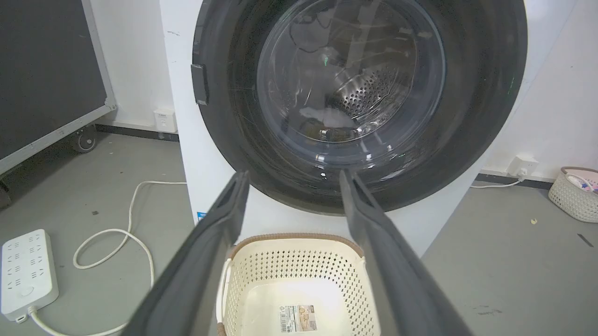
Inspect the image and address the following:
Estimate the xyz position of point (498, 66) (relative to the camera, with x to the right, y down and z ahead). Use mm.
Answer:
(282, -136, 306)

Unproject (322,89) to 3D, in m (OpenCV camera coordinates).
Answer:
(0.046, -0.132, 0.413)

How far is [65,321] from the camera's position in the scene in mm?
453

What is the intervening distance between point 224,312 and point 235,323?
107 millimetres

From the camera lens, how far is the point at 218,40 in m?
0.330

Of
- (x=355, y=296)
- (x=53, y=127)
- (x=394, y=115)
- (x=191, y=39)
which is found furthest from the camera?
(x=53, y=127)

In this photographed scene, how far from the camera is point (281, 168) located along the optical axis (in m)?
0.440

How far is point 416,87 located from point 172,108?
3.301ft

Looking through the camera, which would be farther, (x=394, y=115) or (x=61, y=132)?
(x=61, y=132)

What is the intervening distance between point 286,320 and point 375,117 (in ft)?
1.573

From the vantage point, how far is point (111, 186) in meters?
0.814

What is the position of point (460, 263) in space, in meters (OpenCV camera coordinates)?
(0.507, 0.315, 0.687)

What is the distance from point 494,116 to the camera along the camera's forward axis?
1.100ft

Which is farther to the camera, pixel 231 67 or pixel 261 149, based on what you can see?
pixel 261 149

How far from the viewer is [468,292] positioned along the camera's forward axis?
0.611m

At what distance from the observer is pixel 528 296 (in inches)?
23.99

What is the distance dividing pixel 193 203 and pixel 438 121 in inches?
21.24

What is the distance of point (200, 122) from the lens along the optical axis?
42.8cm

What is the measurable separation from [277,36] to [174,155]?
858 mm

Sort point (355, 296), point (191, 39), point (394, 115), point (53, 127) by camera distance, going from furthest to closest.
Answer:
point (53, 127) → point (355, 296) → point (394, 115) → point (191, 39)

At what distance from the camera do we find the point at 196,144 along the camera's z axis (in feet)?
1.498

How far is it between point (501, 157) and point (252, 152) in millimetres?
1185

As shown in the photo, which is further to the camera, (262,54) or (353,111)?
(353,111)
